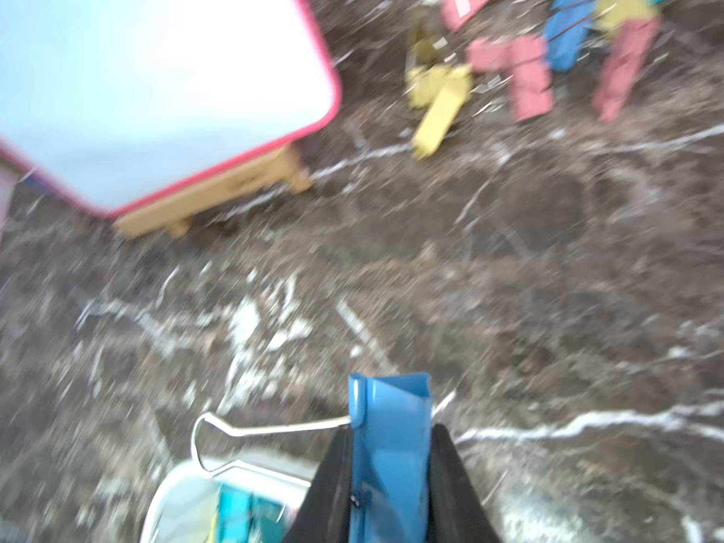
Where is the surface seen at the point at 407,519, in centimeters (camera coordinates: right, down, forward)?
(1.1, 5.7, 7.4)

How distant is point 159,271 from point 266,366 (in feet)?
0.594

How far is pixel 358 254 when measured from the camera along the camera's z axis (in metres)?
0.276

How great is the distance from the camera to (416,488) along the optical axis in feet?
0.247

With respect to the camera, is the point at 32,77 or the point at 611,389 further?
the point at 32,77

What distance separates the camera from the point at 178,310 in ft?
1.125

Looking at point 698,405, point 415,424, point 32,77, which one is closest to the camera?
point 415,424

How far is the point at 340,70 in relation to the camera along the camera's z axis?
0.322m

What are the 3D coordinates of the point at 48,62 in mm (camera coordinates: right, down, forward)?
(-219, -137, 229)

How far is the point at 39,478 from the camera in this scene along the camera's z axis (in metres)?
0.374

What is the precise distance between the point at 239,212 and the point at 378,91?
0.186 m

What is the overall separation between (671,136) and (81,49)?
0.416 meters

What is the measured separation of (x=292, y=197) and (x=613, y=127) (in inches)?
10.98

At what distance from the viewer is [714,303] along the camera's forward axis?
17.8 cm

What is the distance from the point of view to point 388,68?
300 millimetres

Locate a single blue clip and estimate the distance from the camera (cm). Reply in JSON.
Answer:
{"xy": [389, 409], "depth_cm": 8.1}

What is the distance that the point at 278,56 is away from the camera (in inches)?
8.63

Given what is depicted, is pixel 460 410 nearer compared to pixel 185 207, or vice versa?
pixel 460 410
